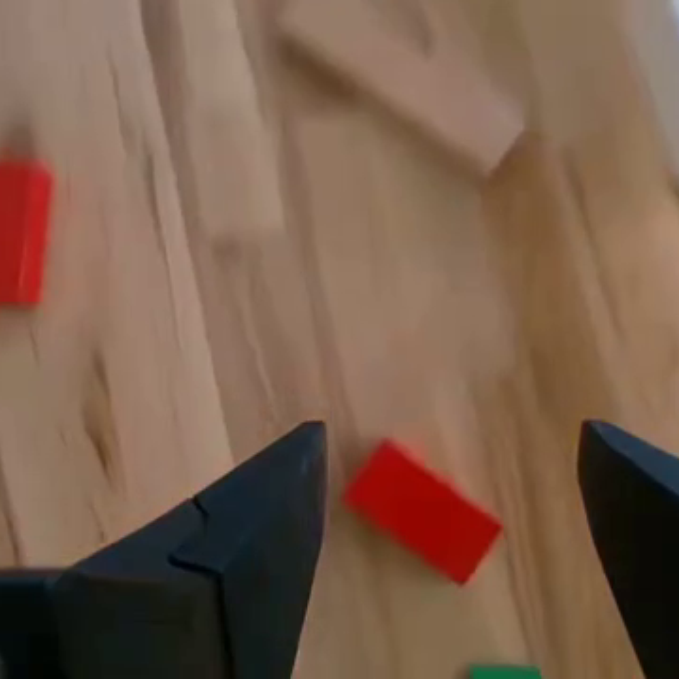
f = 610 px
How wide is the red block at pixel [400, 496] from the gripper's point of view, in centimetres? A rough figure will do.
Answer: About 3 cm.
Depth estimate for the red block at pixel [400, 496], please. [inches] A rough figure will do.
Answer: About 10 in.
